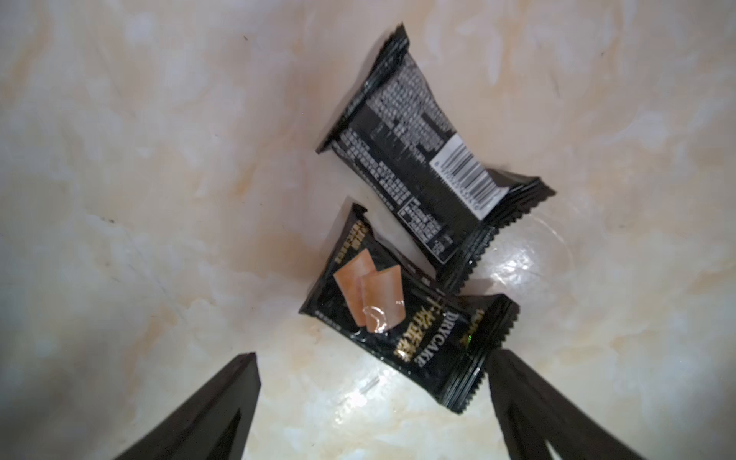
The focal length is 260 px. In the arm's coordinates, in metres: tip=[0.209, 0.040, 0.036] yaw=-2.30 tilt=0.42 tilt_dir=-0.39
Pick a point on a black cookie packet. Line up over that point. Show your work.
Black cookie packet: at (395, 138)
Where the gripper would land: (376, 352)
Error right in the image ≈ 0.007 m
Error up in the image ≈ 0.082 m
Image right, in the arm's axes = (cos(yaw), sin(yaw)) = (cos(-2.30), sin(-2.30)) = (-0.666, -0.746)
Image up, in the arm's axes = (-sin(yaw), cos(yaw)) = (0.746, -0.666)
Move = error right * image right + error up * image up = 0.007 * (-0.666, -0.746) + 0.082 * (0.746, -0.666) = (0.057, -0.060) m
Goal = tip + move = (0.209, 0.040) + (0.057, -0.060) = (0.266, -0.020) m
Distance to move = sqrt(0.057^2 + (-0.060)^2) = 0.083 m
Lined up to begin with (within 0.02 m)? 0.083 >= 0.02, so no
